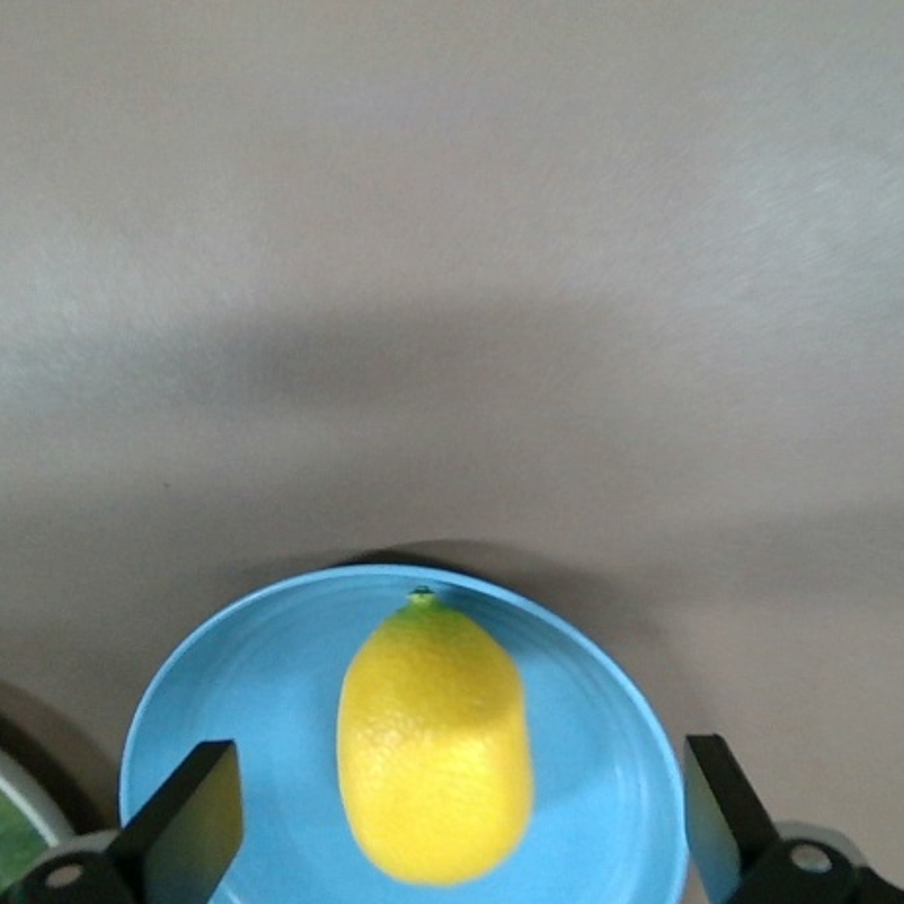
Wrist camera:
the lemon at (434,752) separation from fingertips (centimeters) = 6
lateral correction for the blue plate at (598,863) (centimeters) = right: 4
forward fingertip travel left to the blue plate at (598,863) (centimeters) = 10
gripper-frame up/down to the blue plate at (598,863) (centimeters) = down: 10
